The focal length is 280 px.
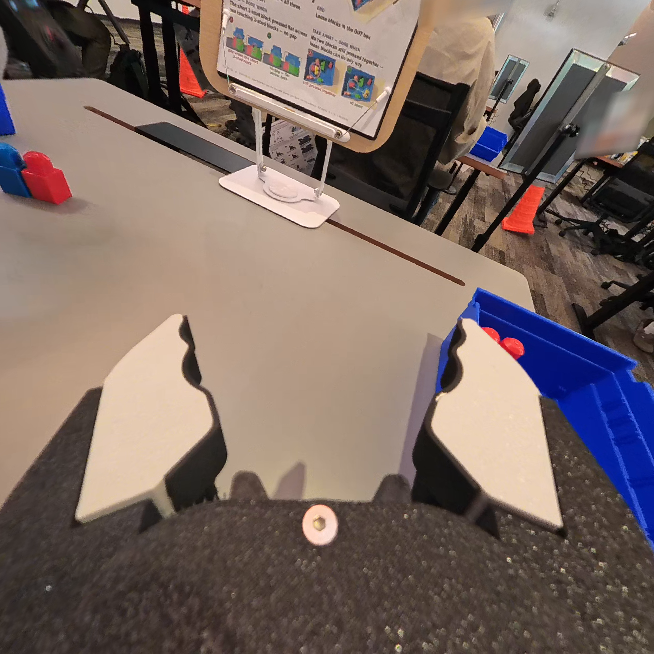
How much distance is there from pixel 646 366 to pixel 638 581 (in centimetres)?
293.1

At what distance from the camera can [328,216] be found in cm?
59.5

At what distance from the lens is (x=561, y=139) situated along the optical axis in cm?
91.3

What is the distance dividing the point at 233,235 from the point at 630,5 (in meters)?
8.052

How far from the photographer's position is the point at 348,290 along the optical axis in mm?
458

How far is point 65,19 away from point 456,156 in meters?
2.396

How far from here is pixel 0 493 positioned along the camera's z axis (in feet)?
0.651

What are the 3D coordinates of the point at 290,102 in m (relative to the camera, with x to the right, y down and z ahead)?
(-0.058, -0.369, 0.465)

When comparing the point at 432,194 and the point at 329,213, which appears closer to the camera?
the point at 329,213

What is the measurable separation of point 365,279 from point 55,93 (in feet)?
2.678

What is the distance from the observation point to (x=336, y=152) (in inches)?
46.21

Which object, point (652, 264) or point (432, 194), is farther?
point (652, 264)

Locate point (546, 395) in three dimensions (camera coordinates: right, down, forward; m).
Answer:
(0.324, 0.099, 0.420)

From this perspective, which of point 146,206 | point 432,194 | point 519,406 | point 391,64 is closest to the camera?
point 519,406

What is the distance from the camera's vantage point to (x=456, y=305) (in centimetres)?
51.6

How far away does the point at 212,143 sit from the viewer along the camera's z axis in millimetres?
681

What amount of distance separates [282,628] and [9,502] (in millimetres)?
58

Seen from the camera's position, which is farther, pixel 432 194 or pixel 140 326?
pixel 432 194

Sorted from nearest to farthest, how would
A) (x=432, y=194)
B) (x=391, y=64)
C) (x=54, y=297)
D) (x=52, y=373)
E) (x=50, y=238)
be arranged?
1. (x=52, y=373)
2. (x=54, y=297)
3. (x=50, y=238)
4. (x=391, y=64)
5. (x=432, y=194)

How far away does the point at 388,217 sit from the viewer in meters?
0.682

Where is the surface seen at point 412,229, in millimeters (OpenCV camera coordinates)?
(205, -233, 674)

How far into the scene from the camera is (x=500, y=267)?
0.669 meters

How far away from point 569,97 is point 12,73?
3.587 metres
